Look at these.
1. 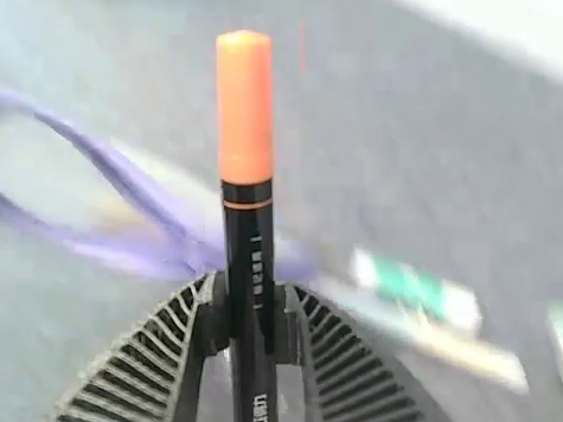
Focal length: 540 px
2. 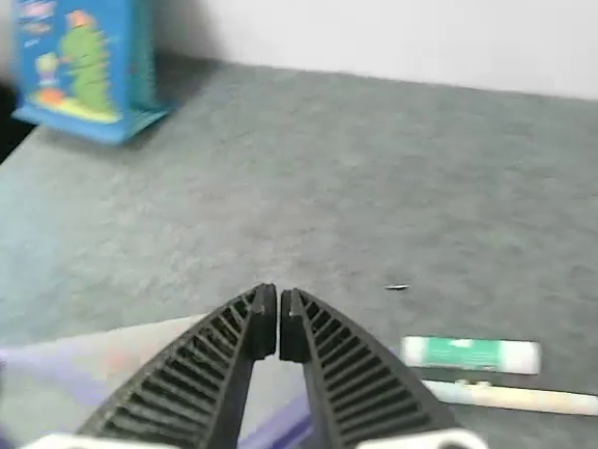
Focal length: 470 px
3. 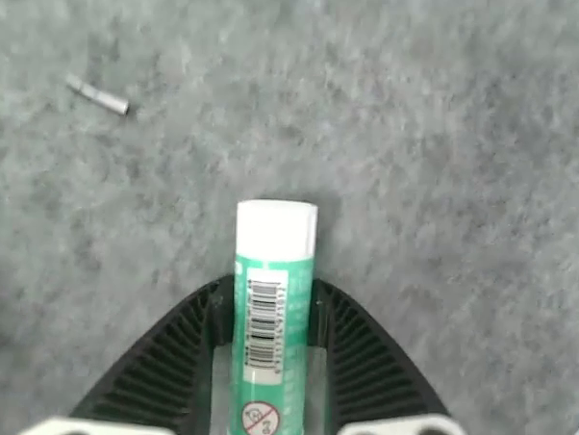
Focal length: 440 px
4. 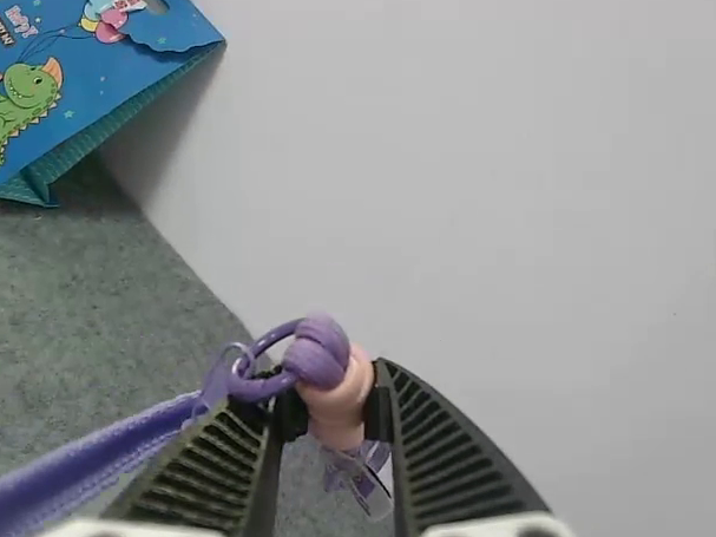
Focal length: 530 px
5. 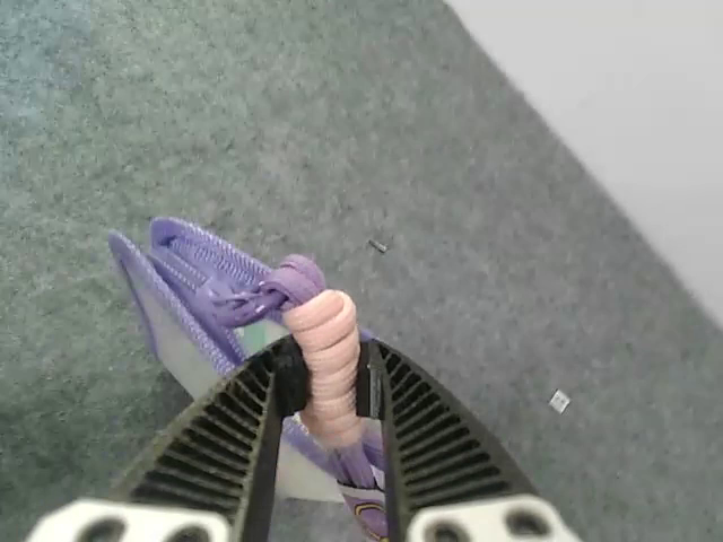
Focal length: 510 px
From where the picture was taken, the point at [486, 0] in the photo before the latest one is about 41.6 centimeters away.
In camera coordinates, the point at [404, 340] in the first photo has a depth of 35.4 centimeters.
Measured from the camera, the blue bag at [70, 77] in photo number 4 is 50.7 centimeters away.
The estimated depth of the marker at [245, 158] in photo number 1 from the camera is 10.9 centimeters.
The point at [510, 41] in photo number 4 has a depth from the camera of 41.5 centimeters.
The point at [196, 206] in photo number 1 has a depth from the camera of 42.1 centimeters.
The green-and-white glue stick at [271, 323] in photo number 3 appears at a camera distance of 11.8 centimeters.
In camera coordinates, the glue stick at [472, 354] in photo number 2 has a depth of 31.9 centimeters.
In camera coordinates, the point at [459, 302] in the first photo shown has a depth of 36.5 centimeters.
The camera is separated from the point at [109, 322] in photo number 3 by 12.8 centimeters.
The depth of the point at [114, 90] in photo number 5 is 40.7 centimeters.
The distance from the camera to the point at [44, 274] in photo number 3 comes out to 12.3 centimeters.
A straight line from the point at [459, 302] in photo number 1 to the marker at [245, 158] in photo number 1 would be 29.5 centimeters long.
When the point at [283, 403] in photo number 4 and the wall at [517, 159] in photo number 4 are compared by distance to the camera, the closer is the point at [283, 403] in photo number 4.
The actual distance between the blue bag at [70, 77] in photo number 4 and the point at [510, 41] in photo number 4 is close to 40.2 centimeters.
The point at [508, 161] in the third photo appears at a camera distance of 13.4 centimeters.
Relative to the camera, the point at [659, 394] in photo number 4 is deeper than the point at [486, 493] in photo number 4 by 33.3 centimeters.
